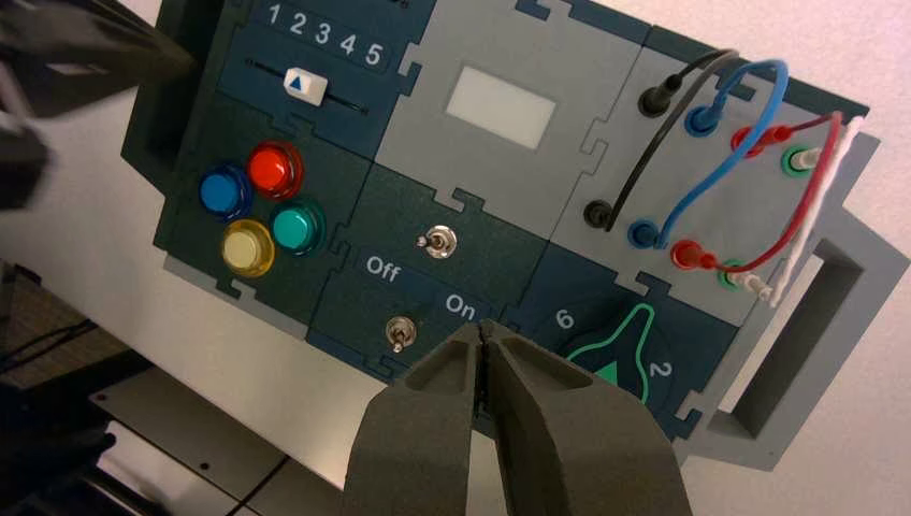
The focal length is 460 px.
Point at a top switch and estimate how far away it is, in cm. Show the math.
Pixel: (305, 85)
Edges: (285, 78), (325, 93)
Apparent size = √((325 − 285)² + (93 − 78)²) = 43 px
Actual size ≈ 2.1 cm
Distance = focal length × actual size ÷ apparent size = 460 × 2.1 ÷ 43 = 22.5 cm
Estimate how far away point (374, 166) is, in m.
0.24
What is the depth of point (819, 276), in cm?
24.7
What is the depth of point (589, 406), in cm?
8.1
